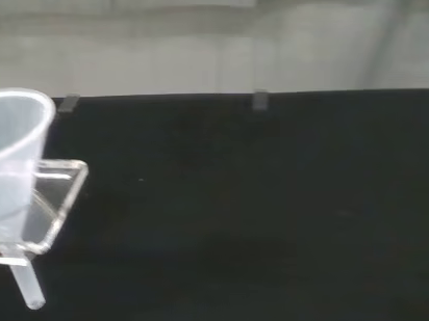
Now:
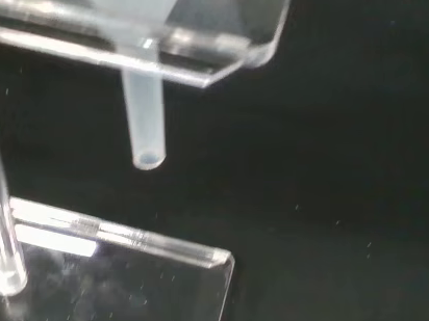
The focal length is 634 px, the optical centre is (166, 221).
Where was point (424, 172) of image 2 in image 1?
[266, 287]
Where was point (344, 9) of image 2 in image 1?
[216, 182]
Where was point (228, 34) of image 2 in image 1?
[34, 244]
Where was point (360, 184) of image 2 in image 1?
[222, 301]
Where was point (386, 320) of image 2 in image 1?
out of view
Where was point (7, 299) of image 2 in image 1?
out of view
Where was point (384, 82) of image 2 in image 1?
[242, 229]
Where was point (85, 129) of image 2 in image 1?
hidden
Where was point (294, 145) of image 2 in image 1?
[177, 282]
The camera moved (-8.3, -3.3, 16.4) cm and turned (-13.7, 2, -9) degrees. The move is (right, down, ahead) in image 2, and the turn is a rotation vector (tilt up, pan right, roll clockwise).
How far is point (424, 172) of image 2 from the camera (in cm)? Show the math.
In image 1: (266, 287)
Lens distortion: small
With the camera's turn undone = (266, 287) rotated by (13.7, -2, 9) degrees = (244, 148)
Shift in x = 244 − 424 = -180 px
Pixels from centre = 244 − 166 = 78 px
Depth = (focal length × move right − pixels from centre × move ahead) / shift = (634 × (-8.3) − 78 × 16.4) / (-180) = (-5262.2 − 1279.2) / (-180) = -6541.4 / (-180) = 36.3 cm
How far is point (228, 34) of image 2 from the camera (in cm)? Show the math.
In image 1: (34, 244)
Lens distortion: small
With the camera's turn undone = (34, 244) rotated by (13.7, -2, 9) degrees = (17, 67)
Shift in x = 17 − 228 = -211 px
Pixels from centre = 17 − 166 = -149 px
Depth = (focal length × move right − pixels from centre × move ahead) / shift = (634 × (-8.3) − (-149) × 16.4) / (-211) = (-5262.2 − (-2443.6)) / (-211) = -2818.6 / (-211) = 13.4 cm
